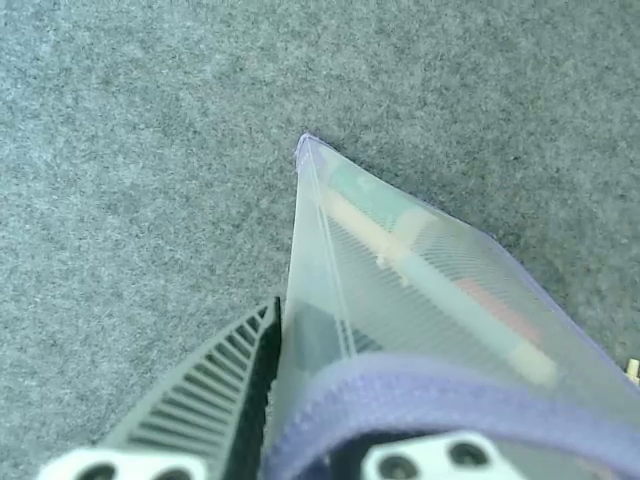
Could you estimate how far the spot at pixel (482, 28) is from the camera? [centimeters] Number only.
27.9
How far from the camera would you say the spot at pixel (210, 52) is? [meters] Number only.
0.252
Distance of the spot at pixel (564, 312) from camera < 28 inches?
yes
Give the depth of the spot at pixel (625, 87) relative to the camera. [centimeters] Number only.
29.7
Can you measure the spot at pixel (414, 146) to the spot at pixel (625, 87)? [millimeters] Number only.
152
